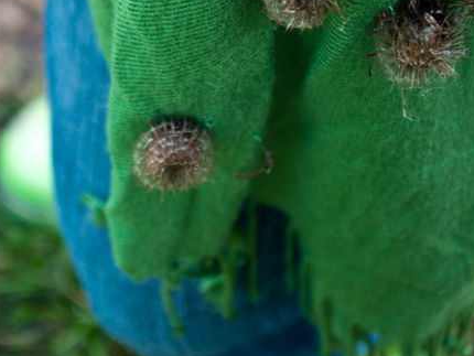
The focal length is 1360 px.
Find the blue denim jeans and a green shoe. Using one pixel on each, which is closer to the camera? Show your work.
Blue denim jeans: at (88, 243), depth ~ 46.9 cm
Green shoe: at (27, 163), depth ~ 67.1 cm
Depths: 46.9 < 67.1
Closer: blue denim jeans
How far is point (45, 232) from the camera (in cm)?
68.9
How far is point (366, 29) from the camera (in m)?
0.361
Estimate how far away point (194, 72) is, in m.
0.363
